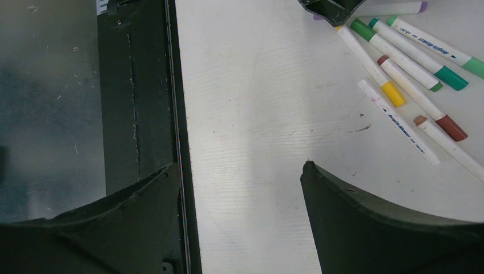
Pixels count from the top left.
How should I move, left or right, to get my gripper in line with the yellow cap at (x=388, y=88)? right
left or right of the gripper, the brown cap at (x=449, y=125)? right
How far is the yellow cap at (x=388, y=88) beyond where the jaws currently end, along the gripper axis in cm? 14.1 cm
